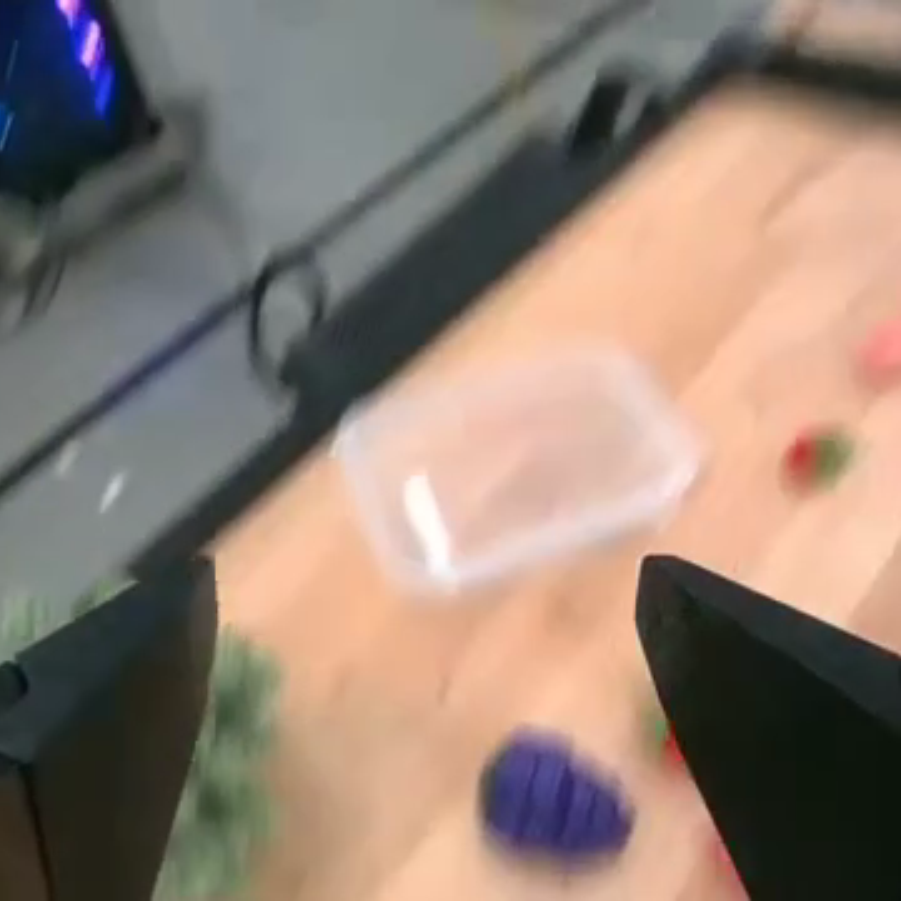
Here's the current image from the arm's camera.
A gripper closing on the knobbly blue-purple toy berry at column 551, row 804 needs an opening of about 2 in.
